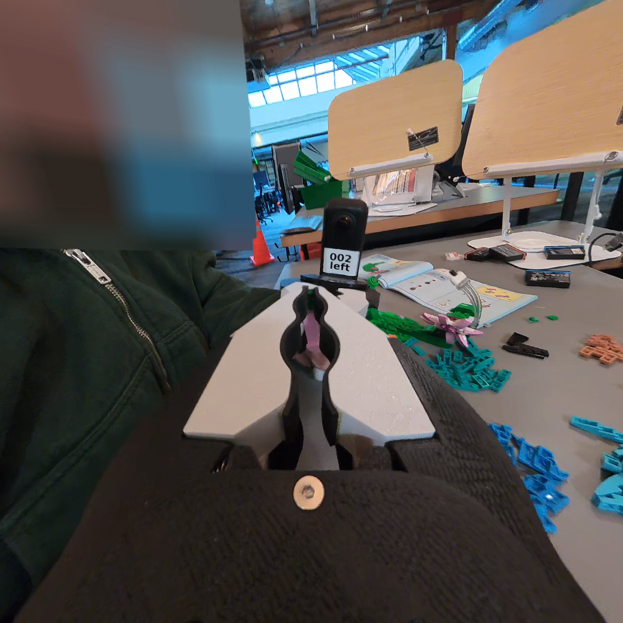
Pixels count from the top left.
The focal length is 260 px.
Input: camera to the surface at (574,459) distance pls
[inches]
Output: Approx. 8 in
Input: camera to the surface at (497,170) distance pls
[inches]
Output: Approx. 21 in
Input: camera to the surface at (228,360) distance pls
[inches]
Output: Approx. 3 in
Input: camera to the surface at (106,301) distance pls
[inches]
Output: Approx. 8 in
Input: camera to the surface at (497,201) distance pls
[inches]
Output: Approx. 27 in
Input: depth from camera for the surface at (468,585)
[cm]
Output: Approx. 4 cm
